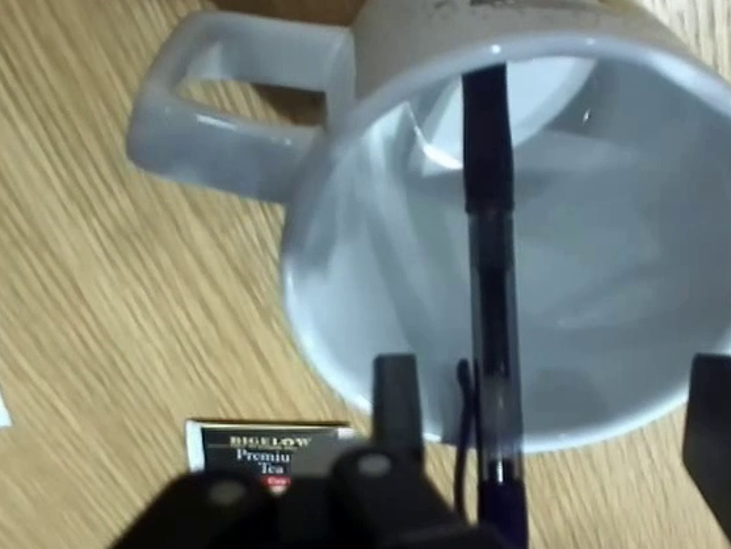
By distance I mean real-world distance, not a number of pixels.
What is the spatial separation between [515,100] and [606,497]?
0.16 meters

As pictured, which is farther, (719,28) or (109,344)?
(109,344)

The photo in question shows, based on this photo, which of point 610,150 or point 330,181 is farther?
point 610,150

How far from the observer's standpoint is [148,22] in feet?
0.77

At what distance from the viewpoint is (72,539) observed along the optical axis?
0.35m

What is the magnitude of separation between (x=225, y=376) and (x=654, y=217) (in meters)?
0.15

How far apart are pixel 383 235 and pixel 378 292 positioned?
0.054 ft

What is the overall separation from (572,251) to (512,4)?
75 millimetres

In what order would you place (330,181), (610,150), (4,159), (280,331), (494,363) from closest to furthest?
(330,181) < (494,363) < (610,150) < (4,159) < (280,331)

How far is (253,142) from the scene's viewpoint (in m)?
0.17

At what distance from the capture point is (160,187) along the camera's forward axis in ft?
0.86

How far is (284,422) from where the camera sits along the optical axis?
314 mm

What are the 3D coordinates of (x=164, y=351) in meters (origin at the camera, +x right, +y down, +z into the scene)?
(-0.062, 0.024, 0.297)

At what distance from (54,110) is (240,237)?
0.06 m

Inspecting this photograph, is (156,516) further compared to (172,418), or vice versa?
(172,418)

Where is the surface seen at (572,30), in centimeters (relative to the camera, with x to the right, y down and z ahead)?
(3.2, -3.7, 14.7)

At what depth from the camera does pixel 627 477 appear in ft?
1.08

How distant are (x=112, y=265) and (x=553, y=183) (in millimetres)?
128

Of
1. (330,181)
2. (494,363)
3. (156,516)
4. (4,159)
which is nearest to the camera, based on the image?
(156,516)

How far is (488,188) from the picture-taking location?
200 mm

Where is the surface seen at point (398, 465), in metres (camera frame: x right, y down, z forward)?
(0.004, 0.024, 0.122)

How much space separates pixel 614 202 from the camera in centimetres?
21.5

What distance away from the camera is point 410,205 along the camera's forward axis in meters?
0.23
